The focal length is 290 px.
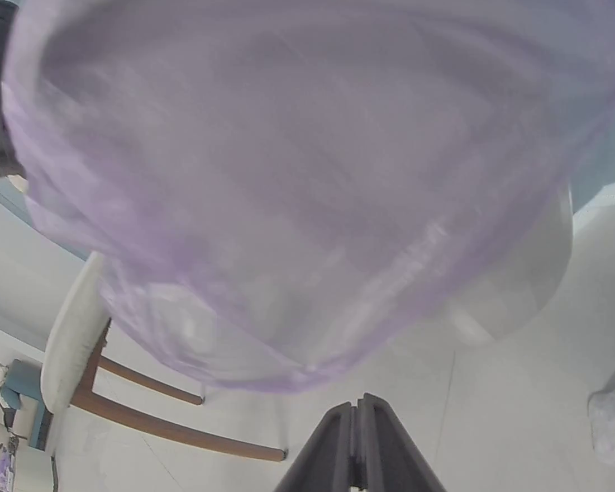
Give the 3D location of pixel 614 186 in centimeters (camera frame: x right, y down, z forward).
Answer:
(50.7, -11.0, 31.1)

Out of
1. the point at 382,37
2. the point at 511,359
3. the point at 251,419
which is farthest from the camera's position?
the point at 251,419

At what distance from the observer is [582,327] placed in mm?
291

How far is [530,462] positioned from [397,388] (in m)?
0.245

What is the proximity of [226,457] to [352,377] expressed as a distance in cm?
40.5

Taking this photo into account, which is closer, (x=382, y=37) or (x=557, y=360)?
(x=382, y=37)

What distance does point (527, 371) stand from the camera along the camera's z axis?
1.050 feet

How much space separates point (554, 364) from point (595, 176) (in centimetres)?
30.6

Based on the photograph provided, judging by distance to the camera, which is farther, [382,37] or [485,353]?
[485,353]

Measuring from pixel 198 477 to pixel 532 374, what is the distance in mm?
827

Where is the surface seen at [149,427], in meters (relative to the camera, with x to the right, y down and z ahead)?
(-0.244, 0.261, 0.362)

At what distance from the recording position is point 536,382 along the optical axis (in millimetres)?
303

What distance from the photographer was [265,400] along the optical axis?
0.628 m

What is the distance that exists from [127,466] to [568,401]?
4.718ft

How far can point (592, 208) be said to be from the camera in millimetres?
351

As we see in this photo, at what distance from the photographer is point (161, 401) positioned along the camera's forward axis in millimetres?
883

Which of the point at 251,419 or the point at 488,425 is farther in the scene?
the point at 251,419

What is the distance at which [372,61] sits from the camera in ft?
0.576

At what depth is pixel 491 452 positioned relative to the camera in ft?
0.966

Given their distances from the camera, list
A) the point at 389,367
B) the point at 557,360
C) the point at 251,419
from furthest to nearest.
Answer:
the point at 251,419 → the point at 389,367 → the point at 557,360

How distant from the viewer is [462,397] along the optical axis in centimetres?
36.7

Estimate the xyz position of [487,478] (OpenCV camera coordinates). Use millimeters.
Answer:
(237, 327, 277)
